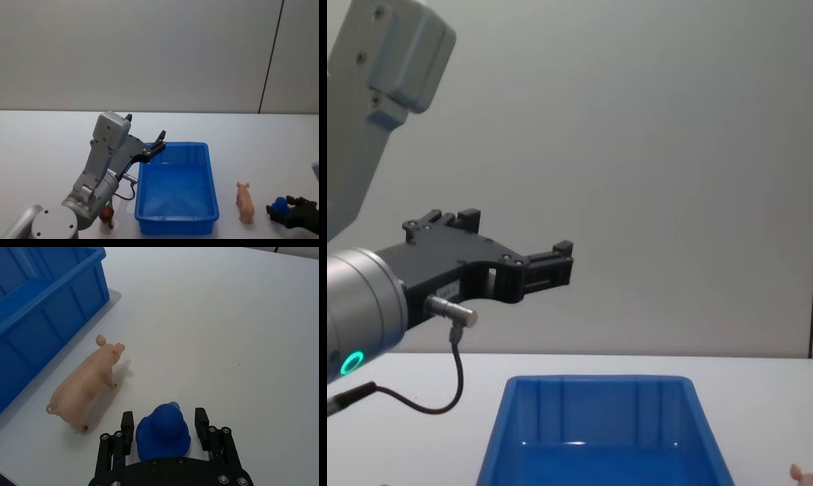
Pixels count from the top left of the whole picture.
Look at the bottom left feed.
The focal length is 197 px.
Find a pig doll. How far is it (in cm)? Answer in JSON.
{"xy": [81, 388], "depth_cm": 16.4}
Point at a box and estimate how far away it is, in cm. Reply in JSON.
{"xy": [54, 284], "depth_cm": 20.9}
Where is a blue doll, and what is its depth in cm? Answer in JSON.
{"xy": [164, 435], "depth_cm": 15.4}
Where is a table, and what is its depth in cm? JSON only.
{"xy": [224, 321], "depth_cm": 27.0}
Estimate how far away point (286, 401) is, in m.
0.200
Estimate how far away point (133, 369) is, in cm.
23.0
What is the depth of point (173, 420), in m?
0.153
